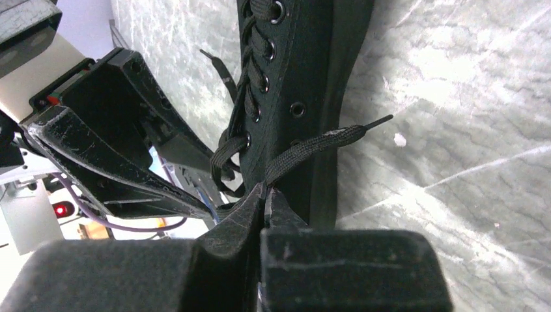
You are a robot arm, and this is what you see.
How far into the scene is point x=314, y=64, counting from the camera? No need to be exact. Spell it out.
One hundred twenty-eight millimetres
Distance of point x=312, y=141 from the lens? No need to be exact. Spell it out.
One hundred thirty-six millimetres
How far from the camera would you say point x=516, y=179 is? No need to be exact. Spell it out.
One hundred nine millimetres
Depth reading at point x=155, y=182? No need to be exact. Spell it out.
One hundred ninety-four millimetres
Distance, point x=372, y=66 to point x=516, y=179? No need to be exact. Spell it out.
Eighty millimetres
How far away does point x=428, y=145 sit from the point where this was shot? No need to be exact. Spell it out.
One hundred thirty-three millimetres
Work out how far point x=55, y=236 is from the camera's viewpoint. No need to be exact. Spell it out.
Nine hundred seventy-six millimetres
